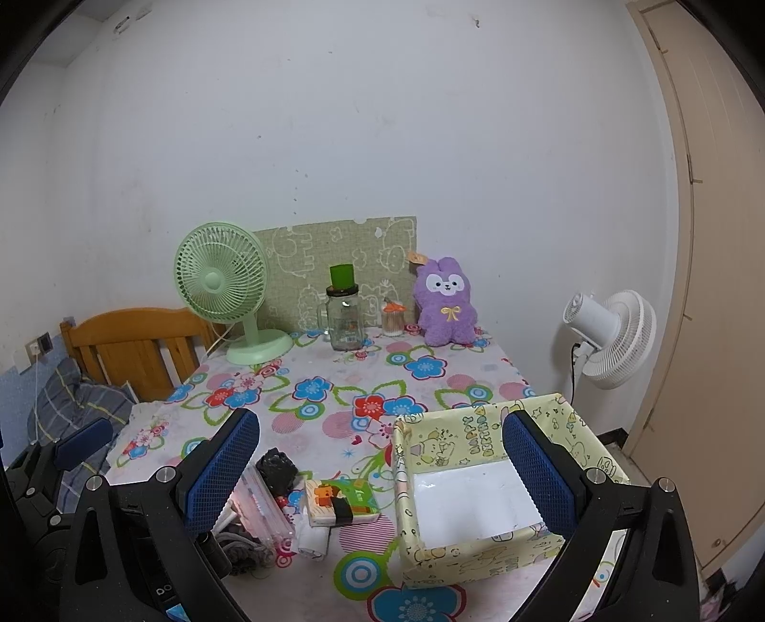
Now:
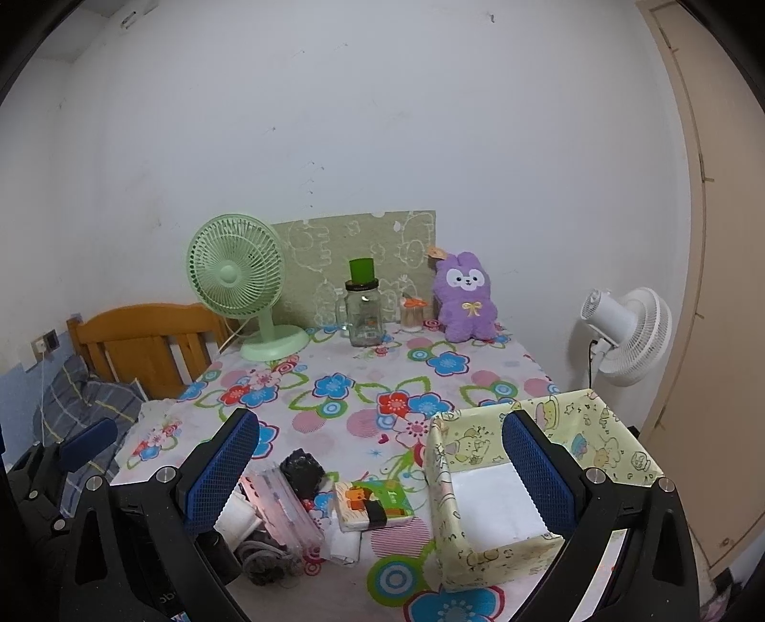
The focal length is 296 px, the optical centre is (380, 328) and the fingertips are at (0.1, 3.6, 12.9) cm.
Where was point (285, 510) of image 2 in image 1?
[258, 504]
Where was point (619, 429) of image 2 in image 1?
[585, 434]
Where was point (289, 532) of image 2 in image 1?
[261, 525]
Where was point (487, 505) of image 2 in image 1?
[455, 505]
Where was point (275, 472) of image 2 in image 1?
[250, 470]
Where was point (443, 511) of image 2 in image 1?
[398, 509]
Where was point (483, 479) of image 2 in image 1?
[451, 480]
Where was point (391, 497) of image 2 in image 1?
[358, 495]
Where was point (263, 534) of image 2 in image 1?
[238, 527]
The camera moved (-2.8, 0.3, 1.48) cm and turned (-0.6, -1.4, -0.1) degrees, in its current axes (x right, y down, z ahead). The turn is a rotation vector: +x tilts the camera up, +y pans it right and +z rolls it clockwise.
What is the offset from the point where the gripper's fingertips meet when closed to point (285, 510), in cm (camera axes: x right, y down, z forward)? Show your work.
Match in image 1: (258, 504)
Lens distortion: too large to triangulate
Estimated depth ≈ 23.5 cm
Right of the camera ≈ -9.2 cm
Down from the camera ≈ 17.5 cm
Offset = (right, down, depth) − fingertips = (-9.2, 17.5, 23.5) − (0.1, 3.6, 12.9) = (-9.3, 13.9, 10.6) cm
If I closed now, would that point be between the fingertips? no
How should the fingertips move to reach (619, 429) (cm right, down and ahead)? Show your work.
Match in image 1: (585, 434)
Lens distortion: too large to triangulate
Estimated depth ≈ 21.2 cm
Right of the camera ≈ 24.2 cm
Down from the camera ≈ 10.3 cm
Offset = (right, down, depth) − fingertips = (24.2, 10.3, 21.2) − (0.1, 3.6, 12.9) = (24.1, 6.7, 8.3) cm
If I closed now, would that point be between the fingertips? no
